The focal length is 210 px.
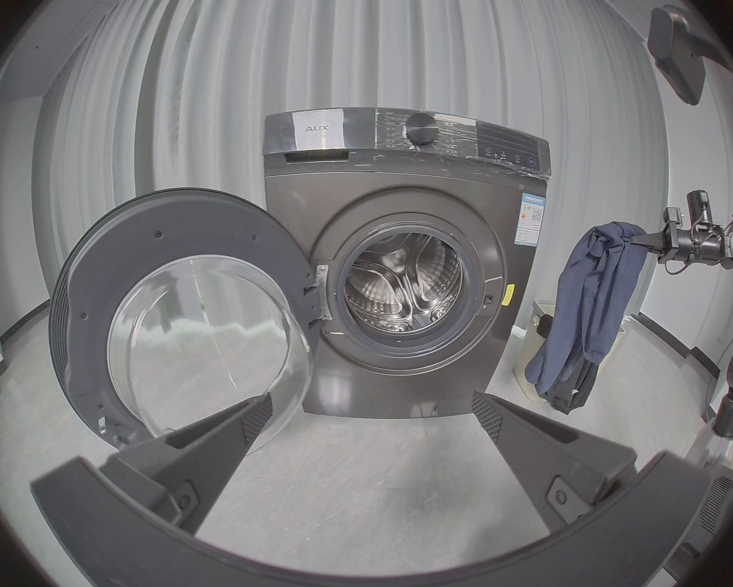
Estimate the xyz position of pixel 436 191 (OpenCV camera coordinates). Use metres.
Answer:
(0.133, -0.195, 0.370)

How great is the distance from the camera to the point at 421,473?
0.489 meters

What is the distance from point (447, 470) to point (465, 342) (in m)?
0.394

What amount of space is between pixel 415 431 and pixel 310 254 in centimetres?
63.6

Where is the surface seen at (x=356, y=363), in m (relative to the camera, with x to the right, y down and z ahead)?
(-0.028, 0.183, 0.543)

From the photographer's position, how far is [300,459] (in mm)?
519

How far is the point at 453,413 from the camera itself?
642 mm

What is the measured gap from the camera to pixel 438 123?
12.19 inches

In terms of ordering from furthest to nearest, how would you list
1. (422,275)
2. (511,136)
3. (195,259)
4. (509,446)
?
1. (422,275)
2. (511,136)
3. (195,259)
4. (509,446)

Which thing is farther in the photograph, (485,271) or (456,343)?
(456,343)

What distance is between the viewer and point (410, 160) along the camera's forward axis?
0.339m

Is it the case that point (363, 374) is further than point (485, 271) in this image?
Yes

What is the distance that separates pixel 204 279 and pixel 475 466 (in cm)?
80.3

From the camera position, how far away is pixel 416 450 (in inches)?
21.94

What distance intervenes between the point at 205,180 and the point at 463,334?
120.5 centimetres

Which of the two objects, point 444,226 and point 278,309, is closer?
point 278,309

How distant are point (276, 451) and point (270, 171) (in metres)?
0.746

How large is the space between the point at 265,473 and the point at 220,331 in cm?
50.8

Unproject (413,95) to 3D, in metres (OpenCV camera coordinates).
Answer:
(0.185, -0.781, 0.636)

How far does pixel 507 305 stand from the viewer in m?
0.462

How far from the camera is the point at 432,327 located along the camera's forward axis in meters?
0.565

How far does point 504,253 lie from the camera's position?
410mm

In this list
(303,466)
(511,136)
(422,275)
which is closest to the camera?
(511,136)
